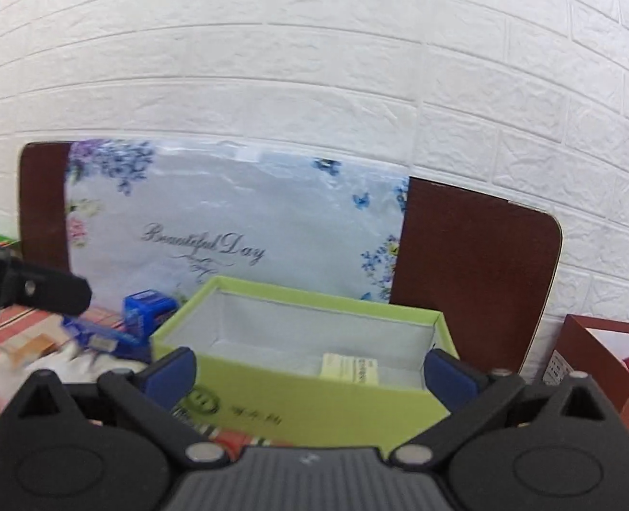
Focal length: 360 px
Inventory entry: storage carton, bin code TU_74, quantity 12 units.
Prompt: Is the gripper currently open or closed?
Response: It is open.

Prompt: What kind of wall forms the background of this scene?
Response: The background is a white wall with a brick-patterned texture.

Prompt: Can you tell how far the spot at pixel 200,141 is from the camera in cm?
Response: 41.5 centimeters

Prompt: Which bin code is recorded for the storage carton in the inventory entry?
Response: TU_74

Prompt: I'd like the distance from the camera to the brown board located at 476,270. I need it in cm.
Response: 38.4 centimeters

Prompt: Depth of the spot at pixel 12,221 from the viewer in cm?
Response: 51.2 centimeters

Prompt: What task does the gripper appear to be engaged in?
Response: The gripper appears to be picking up or handling an item in or around an open green box.

